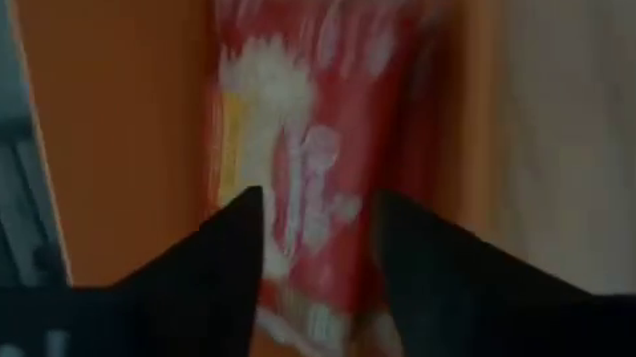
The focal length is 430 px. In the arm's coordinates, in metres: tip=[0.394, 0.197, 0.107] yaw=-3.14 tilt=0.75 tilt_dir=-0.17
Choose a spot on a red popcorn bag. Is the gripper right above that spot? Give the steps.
Red popcorn bag: pixel (311, 118)
Where the gripper would land: (465, 143)
Error right in the image ~ -0.043 m
Error up in the image ~ 0.012 m
Image right, in the arm's axes = (cos(yaw), sin(yaw)) = (cos(-3.14), sin(-3.14)) = (-1.000, -0.002)
Image up, in the arm's axes = (-sin(yaw), cos(yaw)) = (0.002, -1.000)
Move = error right * image right + error up * image up = -0.043 * (-1.000, -0.002) + 0.012 * (0.002, -1.000) = (0.043, -0.012) m
Target = tip + move = (0.394, 0.197) + (0.043, -0.012) = (0.437, 0.185) m
Length of the move = sqrt(0.043**2 + (-0.012)**2) = 0.045 m
Lined up (within 0.02 m)? 0.045 >= 0.02, so no
